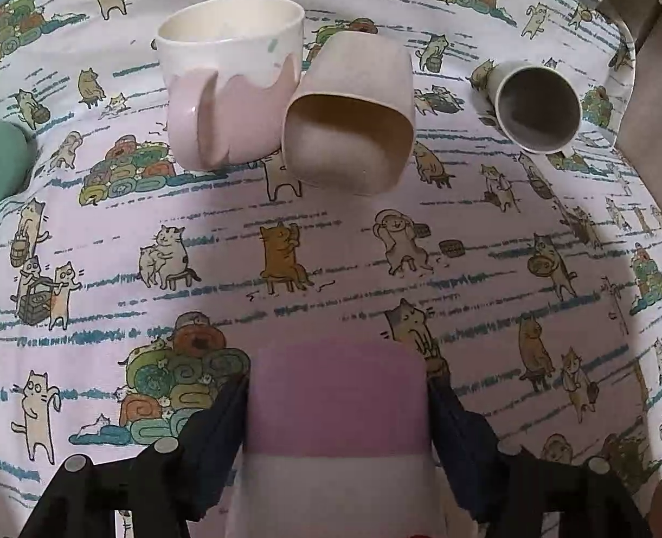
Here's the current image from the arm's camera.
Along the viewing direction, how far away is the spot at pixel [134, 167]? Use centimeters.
The spot at pixel [134, 167] sits about 19.3 centimeters away.
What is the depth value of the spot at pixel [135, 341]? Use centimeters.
It's roughly 14.4 centimeters from the lens.
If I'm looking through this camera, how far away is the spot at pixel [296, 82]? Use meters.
It's about 0.166 meters away.
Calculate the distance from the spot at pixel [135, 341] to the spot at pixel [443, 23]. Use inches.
About 13.7 inches.
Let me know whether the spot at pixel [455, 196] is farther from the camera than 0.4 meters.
no
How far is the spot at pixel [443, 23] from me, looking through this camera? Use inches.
I'd say 9.3 inches.
